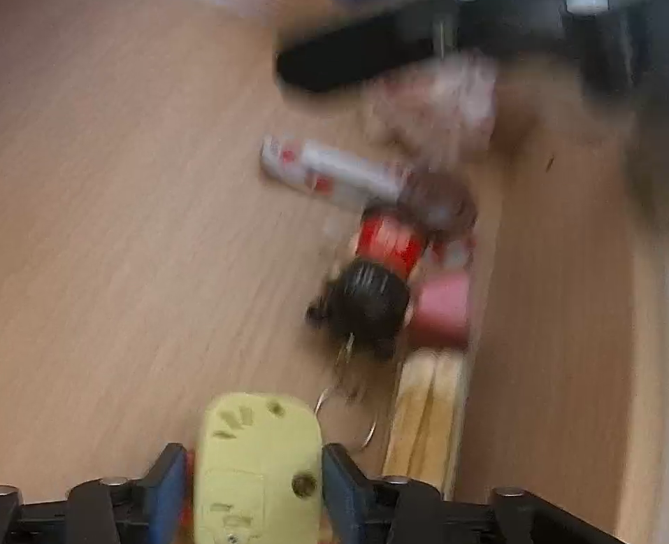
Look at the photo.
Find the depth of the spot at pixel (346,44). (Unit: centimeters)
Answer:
13 cm
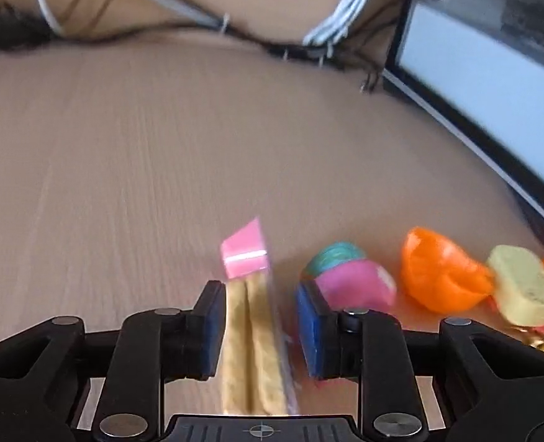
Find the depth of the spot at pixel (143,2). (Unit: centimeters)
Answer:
52 cm
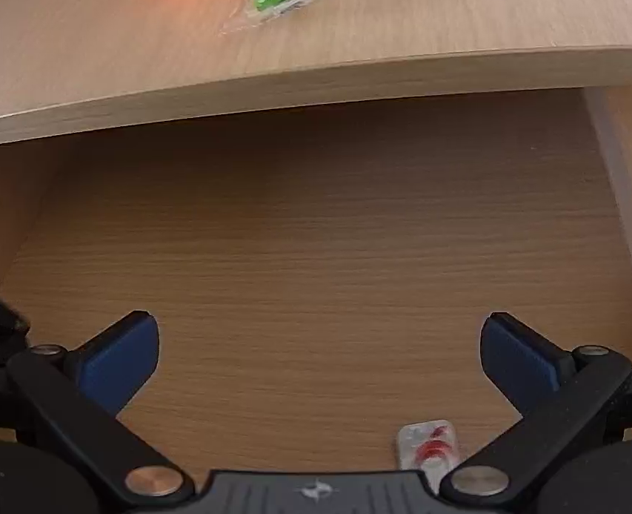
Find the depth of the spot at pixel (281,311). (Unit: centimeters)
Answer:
34 cm
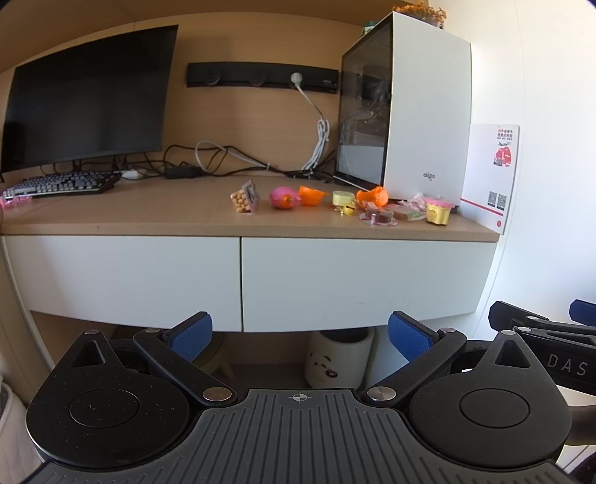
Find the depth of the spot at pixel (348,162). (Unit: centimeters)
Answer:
74 cm
